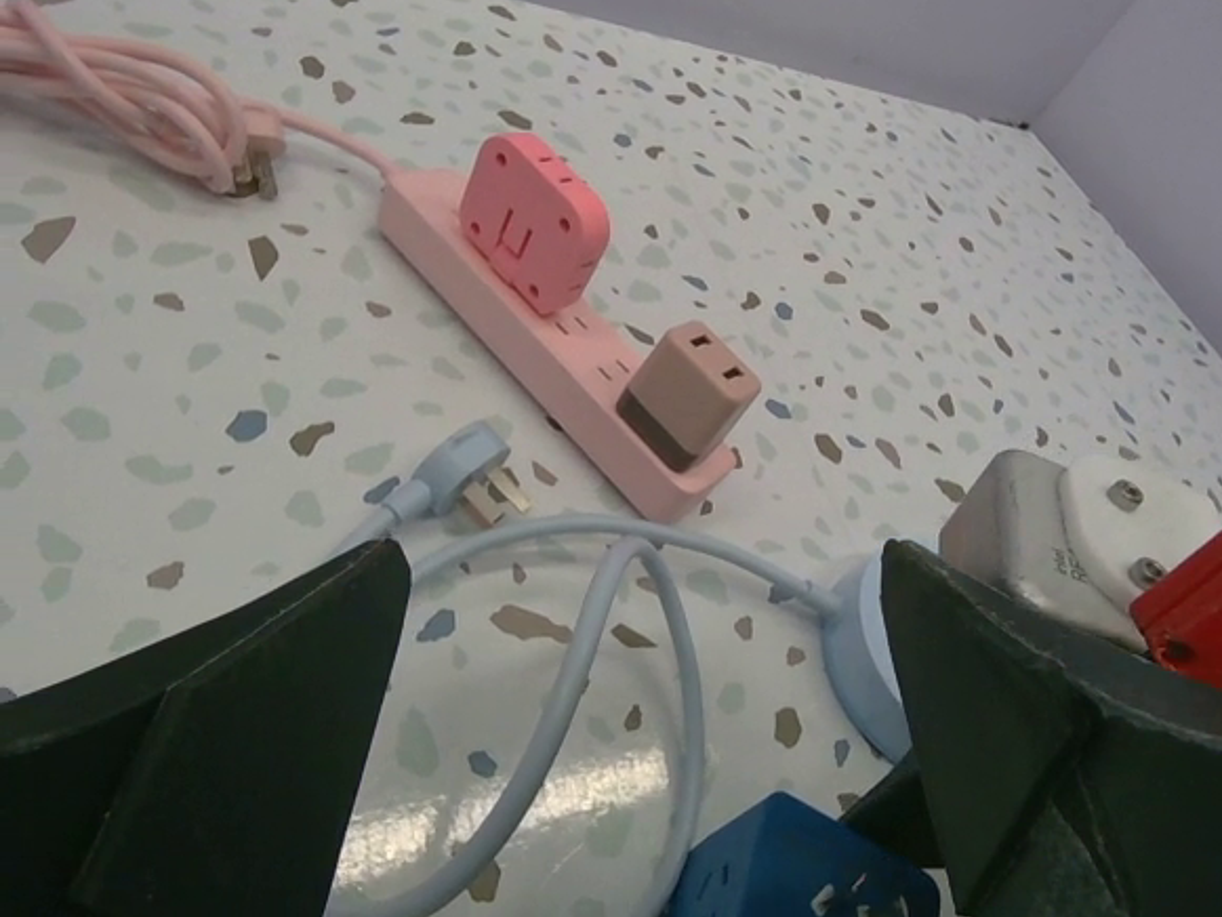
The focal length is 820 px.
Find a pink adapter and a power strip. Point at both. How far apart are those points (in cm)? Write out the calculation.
Pink adapter: pixel (507, 240), depth: about 34.1 cm
Power strip: pixel (568, 356), depth: about 34.3 cm
Difference across the image: about 5.4 cm
Depth difference = 34.3 - 34.1 = 0.2 cm
Total distance = sqrt(difference across the image^2 + depth difference^2) = sqrt(5.4^2 + 0.2^2) = 5.4 cm
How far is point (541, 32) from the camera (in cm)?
56.9
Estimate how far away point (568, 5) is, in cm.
62.8
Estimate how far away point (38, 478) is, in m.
0.26
